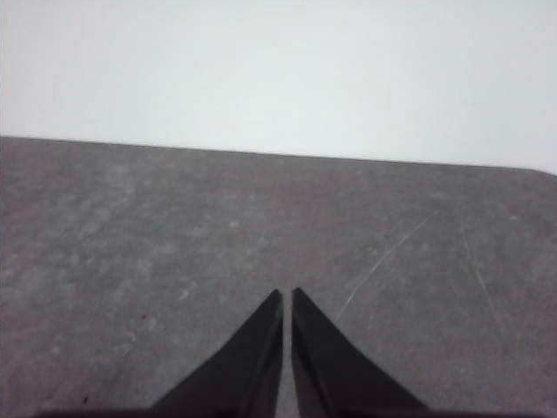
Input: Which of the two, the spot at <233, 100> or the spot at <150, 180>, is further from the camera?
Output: the spot at <233, 100>
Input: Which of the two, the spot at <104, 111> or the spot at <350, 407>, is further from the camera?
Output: the spot at <104, 111>
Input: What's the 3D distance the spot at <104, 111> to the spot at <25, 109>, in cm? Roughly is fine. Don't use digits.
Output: fourteen centimetres
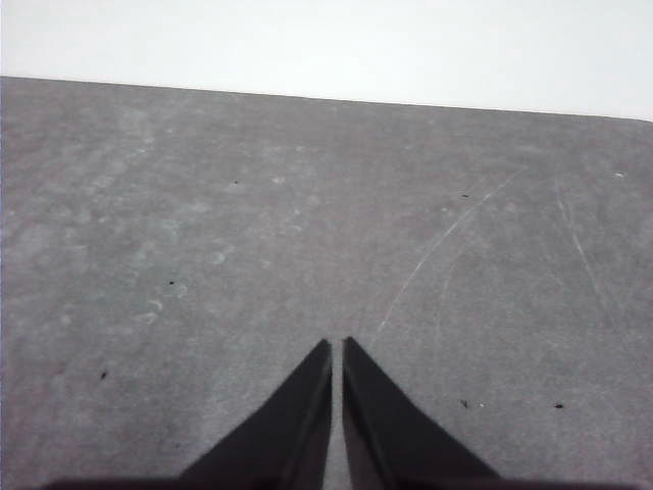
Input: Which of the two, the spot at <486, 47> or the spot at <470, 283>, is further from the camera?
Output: the spot at <486, 47>
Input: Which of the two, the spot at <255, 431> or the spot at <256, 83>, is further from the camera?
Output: the spot at <256, 83>
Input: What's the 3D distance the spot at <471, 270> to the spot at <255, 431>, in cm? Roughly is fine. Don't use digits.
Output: thirty centimetres
